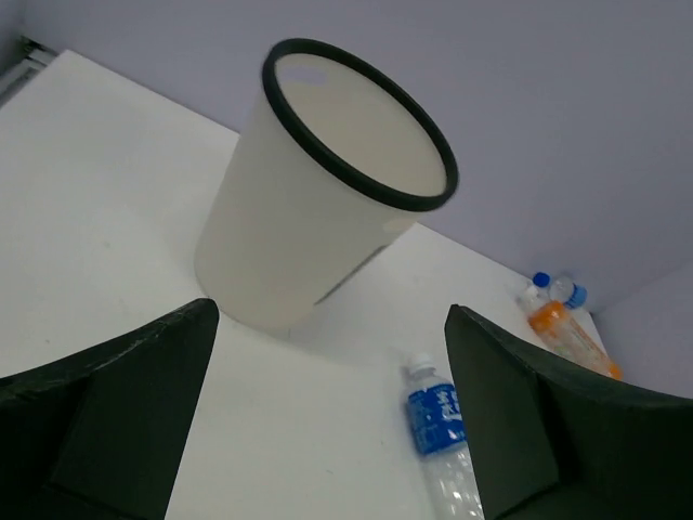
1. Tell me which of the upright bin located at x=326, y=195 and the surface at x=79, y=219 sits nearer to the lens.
It looks like the upright bin located at x=326, y=195 is nearer.
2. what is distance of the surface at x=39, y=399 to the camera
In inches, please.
It's 2.6 inches away.
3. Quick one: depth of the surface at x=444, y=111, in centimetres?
62.7 centimetres from the camera.
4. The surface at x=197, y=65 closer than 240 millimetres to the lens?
no
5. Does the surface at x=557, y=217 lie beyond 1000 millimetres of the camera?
no
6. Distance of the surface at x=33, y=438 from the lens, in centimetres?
Somewhere near 6.4 centimetres.
